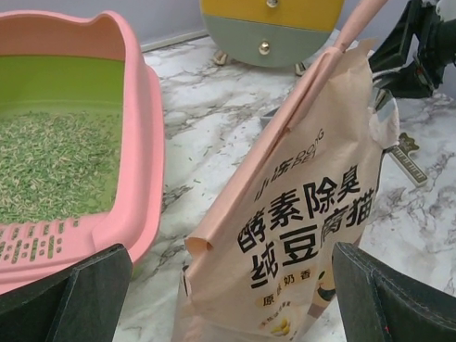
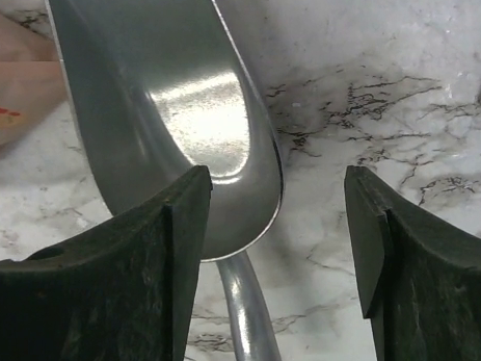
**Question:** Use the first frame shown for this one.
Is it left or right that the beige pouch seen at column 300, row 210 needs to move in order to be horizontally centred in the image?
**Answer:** left

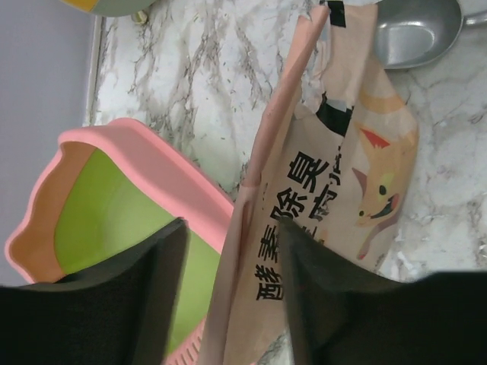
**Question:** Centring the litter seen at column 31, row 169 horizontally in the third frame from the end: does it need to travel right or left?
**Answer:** right

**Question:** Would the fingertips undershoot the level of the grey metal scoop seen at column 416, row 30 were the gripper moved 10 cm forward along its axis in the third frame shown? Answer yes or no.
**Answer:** yes

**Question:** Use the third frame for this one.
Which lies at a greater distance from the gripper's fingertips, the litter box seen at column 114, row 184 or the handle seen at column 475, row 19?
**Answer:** the litter box

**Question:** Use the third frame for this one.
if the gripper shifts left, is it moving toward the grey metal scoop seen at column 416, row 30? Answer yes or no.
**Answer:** no

